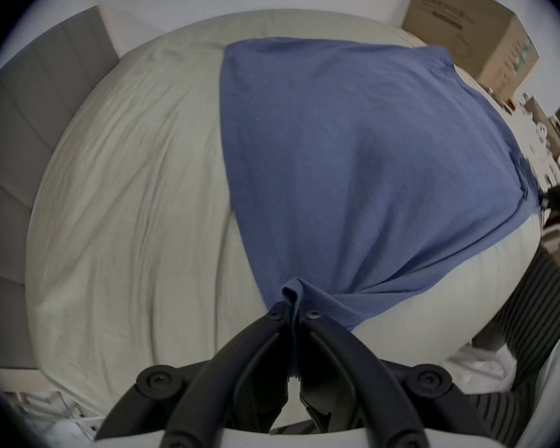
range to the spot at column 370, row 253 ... 13.3 centimetres
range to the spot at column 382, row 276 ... 12.5 centimetres
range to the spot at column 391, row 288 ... 12.2 centimetres
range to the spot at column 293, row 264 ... 13.2 centimetres
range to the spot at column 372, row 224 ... 13.8 centimetres
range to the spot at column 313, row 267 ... 13.1 centimetres
